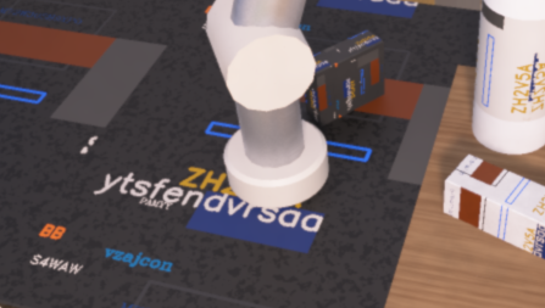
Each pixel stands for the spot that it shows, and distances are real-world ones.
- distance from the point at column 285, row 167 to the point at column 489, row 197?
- 18.2 cm
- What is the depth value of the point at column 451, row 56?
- 88.0 cm
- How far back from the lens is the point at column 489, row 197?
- 66.7 cm
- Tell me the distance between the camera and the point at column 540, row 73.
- 69.5 cm
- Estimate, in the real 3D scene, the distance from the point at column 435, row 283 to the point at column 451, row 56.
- 31.1 cm
